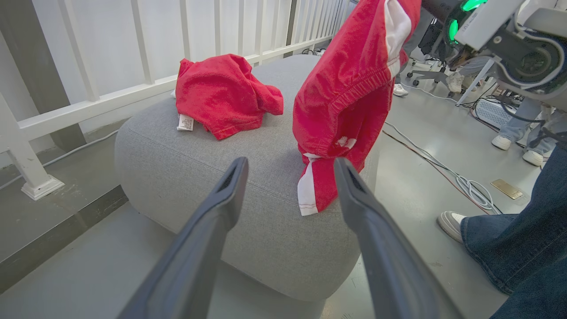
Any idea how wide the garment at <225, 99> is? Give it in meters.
0.199 m
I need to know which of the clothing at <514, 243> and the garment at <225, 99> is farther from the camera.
The clothing
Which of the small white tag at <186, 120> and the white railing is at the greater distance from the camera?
The white railing
